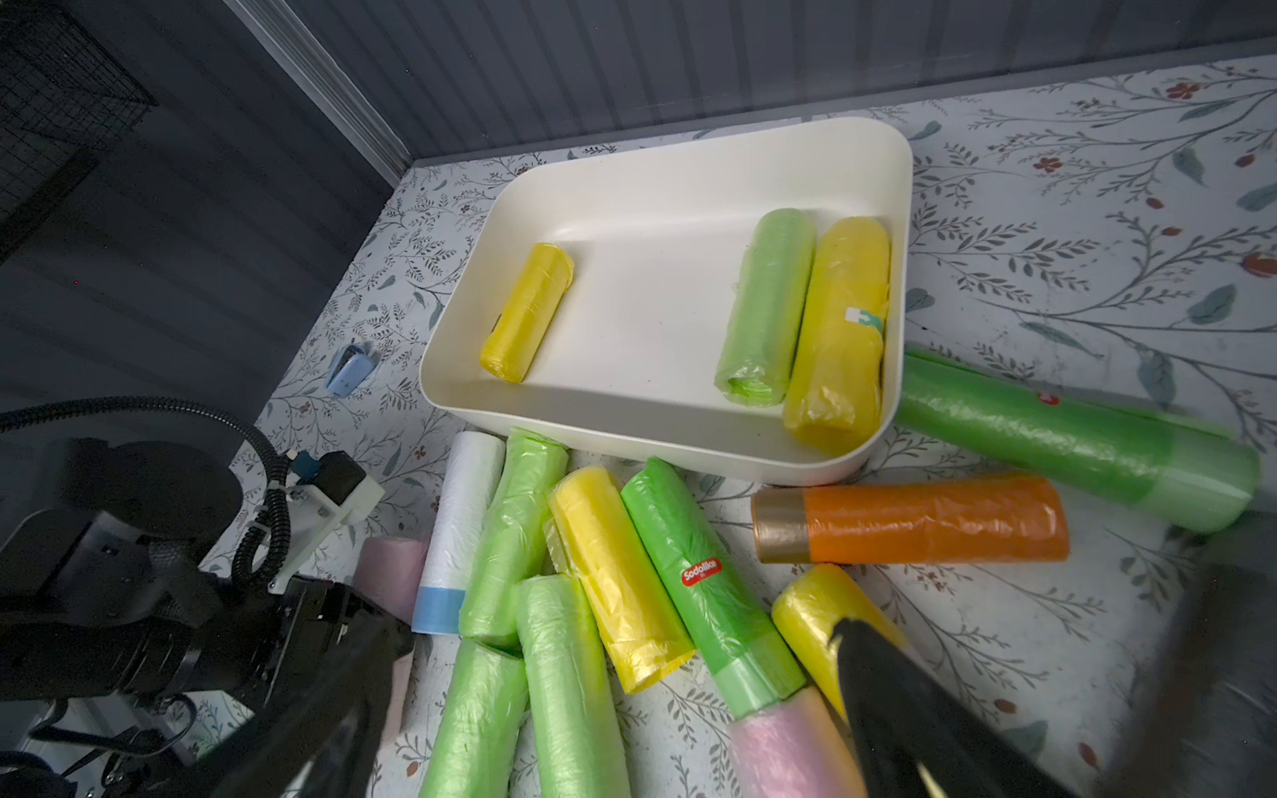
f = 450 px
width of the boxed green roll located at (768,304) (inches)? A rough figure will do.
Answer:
2
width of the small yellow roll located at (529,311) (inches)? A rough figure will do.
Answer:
2
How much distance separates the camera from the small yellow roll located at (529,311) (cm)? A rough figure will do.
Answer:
42
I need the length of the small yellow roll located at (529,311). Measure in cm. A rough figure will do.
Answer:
13
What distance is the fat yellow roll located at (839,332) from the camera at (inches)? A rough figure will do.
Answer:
11
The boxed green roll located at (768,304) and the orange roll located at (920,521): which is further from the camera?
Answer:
boxed green roll
